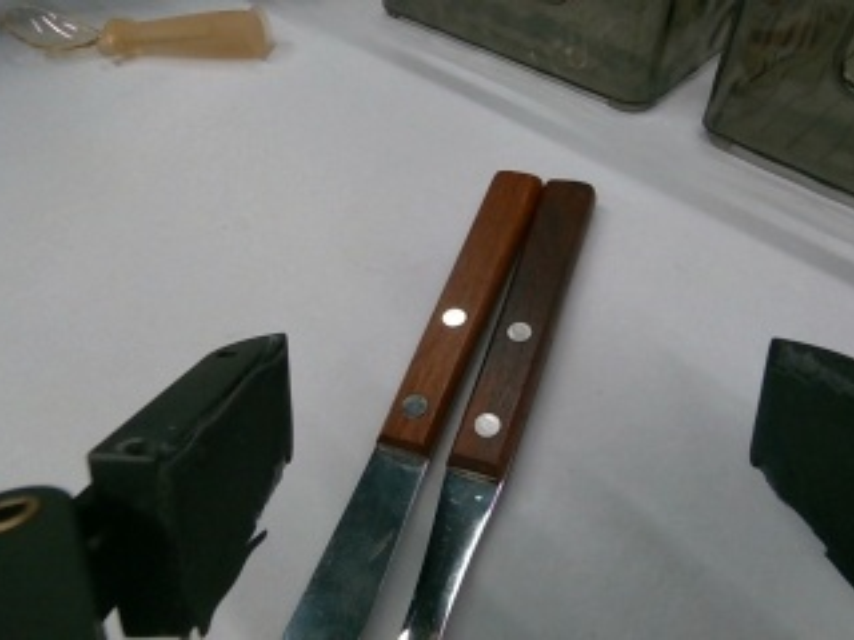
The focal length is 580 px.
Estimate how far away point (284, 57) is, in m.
0.262
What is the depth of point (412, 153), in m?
0.208
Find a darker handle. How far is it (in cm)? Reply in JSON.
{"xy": [487, 446], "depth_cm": 12.5}
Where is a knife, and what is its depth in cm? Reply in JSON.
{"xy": [337, 604], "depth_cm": 11.1}
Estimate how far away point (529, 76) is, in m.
0.233
